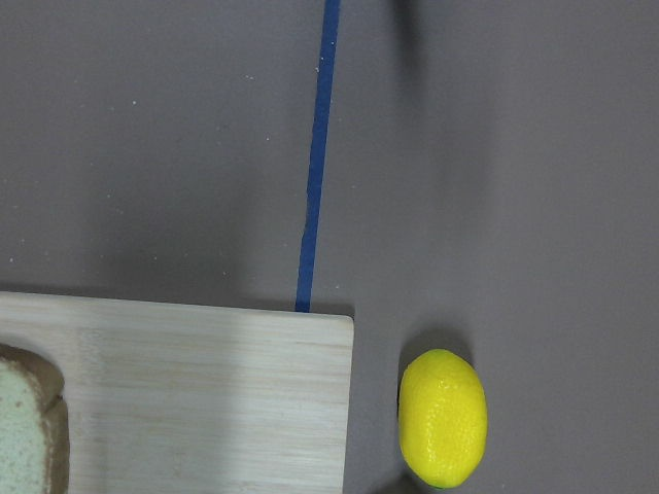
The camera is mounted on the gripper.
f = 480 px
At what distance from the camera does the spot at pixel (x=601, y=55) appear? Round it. ~32 centimeters.
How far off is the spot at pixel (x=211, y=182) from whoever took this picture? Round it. ~32 centimeters.
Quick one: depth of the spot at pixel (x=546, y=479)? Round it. ~34 centimeters.
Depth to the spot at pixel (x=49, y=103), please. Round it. ~32 centimeters.
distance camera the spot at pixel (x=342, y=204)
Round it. ~32 centimeters.
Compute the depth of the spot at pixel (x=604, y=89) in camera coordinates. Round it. ~32 centimeters.
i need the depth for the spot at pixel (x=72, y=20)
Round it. ~31 centimeters.
